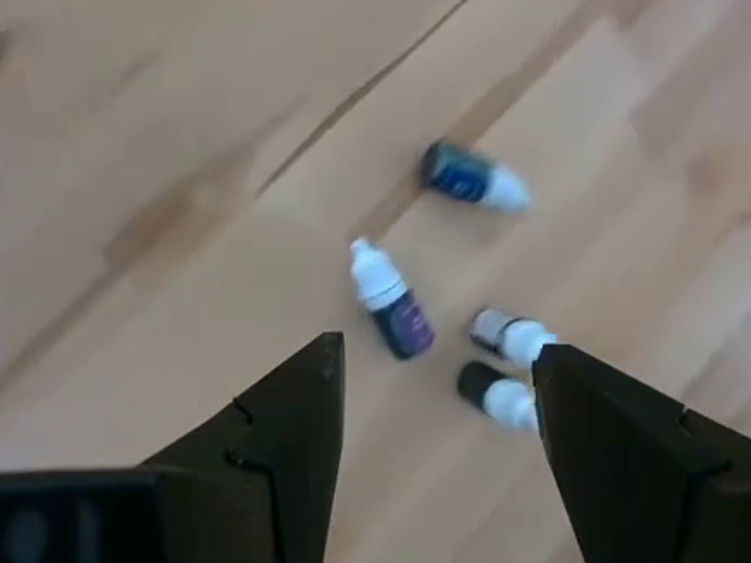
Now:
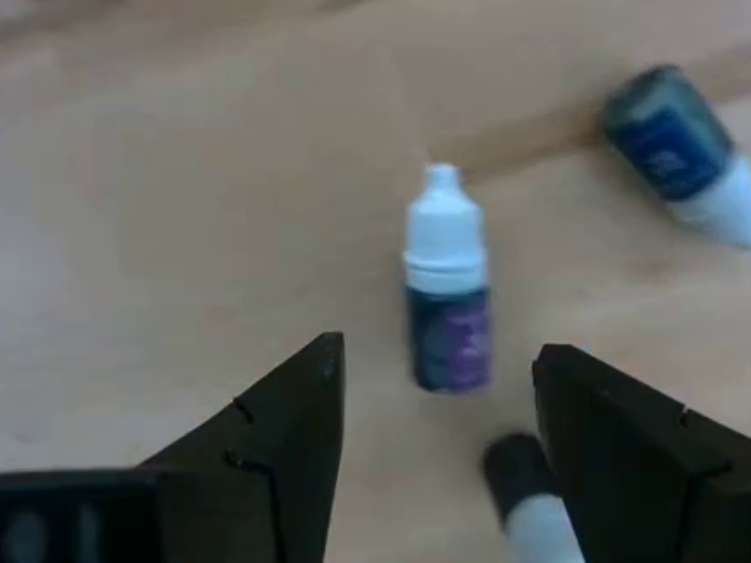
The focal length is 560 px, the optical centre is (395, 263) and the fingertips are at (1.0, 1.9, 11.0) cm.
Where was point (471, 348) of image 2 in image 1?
[417, 324]
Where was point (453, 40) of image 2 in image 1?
[333, 175]
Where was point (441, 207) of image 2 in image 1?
[367, 260]
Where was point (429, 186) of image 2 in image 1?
[356, 254]
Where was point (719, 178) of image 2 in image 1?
[488, 183]
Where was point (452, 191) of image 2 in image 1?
[369, 250]
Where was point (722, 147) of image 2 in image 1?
[483, 168]
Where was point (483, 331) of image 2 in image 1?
[419, 312]
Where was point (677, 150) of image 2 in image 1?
[463, 179]
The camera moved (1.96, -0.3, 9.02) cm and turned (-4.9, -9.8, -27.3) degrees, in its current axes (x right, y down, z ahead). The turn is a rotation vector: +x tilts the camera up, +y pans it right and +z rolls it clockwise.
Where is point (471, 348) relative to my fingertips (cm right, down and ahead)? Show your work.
Same point in image 1: (417, 324)
Lens distortion: small
With the camera's turn undone = (417, 324) rotated by (4.9, 9.8, 27.3) degrees = (491, 304)
Parallax in y = 304 - 348 = -44 px
Pixels from centre = 304 - 263 = 41 px
Depth = (focal length · move down - pixels from centre · move ahead) / parallax = (560 · (-0.3) - 41 · 9.02) / (-44) = (-168 - 369.82) / (-44) = -537.82 / (-44) = 12.2 cm
Right of the camera = (x - centre x) · depth / focal length = (471 - 395) · 12.2 / 560 = 1.7 cm
Down from the camera = (y - centre y) · depth / focal length = (348 - 263) · 12.2 / 560 = 1.9 cm
From the fingertips = (right, down, depth) - fingertips = (1.7, 1.9, 12.2) - (1.0, 1.9, 11.0) = (0.7, 0.0, 1.2) cm
Between the fingers? maybe
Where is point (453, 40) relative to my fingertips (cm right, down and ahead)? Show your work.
Same point in image 1: (333, 175)
Lens distortion: small
With the camera's turn undone = (333, 175) rotated by (4.9, 9.8, 27.3) degrees = (485, 130)
Parallax in y = 130 - 40 = 90 px
Pixels from centre = 130 - 263 = -133 px
Depth = (focal length · move down - pixels from centre · move ahead) / parallax = (560 · (-0.3) - (-133) · 9.02) / 90 = (-168 - (-1199.66)) / 90 = 1031.66 / 90 = 11.5 cm
Right of the camera = (x - centre x) · depth / focal length = (453 - 395) · 11.5 / 560 = 1.2 cm
Down from the camera = (y - centre y) · depth / focal length = (40 - 263) · 11.5 / 560 = -4.6 cm
From the fingertips = (right, down, depth) - fingertips = (1.2, -4.6, 11.5) - (1.0, 1.9, 11.0) = (0.2, -6.5, 0.5) cm
Between the fingers? no
